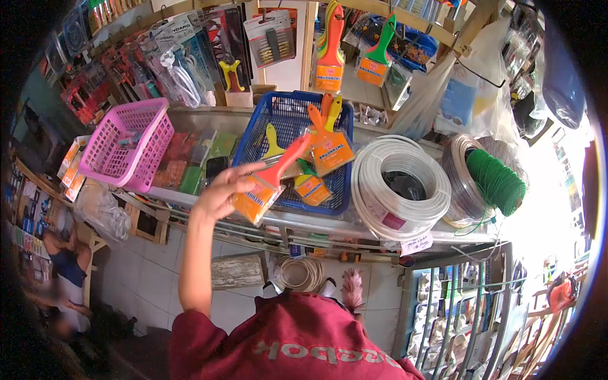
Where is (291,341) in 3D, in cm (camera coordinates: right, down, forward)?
(-1.6, 23.2, 23.3)

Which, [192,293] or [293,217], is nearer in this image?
[192,293]

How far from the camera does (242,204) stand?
1.010 ft

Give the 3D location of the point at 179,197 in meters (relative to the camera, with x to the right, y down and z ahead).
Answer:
(-0.382, 0.021, 0.516)

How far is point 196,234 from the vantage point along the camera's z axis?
1.020ft

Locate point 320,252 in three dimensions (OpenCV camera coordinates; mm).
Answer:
(121, 408, 1234)

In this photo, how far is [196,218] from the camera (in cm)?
30.3

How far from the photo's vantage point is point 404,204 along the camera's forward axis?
339 mm

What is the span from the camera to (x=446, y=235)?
0.464m

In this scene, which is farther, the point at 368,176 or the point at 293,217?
the point at 293,217

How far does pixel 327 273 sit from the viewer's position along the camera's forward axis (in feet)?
4.658

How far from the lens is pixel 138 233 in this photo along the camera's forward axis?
1.102 metres

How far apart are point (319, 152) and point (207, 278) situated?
0.386m

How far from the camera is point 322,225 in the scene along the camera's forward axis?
0.472 meters

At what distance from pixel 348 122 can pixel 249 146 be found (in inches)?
10.52

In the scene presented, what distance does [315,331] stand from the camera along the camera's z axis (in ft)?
0.890

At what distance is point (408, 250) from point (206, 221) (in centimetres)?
52.1

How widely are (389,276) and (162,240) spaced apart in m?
1.961

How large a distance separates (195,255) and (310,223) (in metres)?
0.276

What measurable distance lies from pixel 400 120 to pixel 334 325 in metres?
0.568
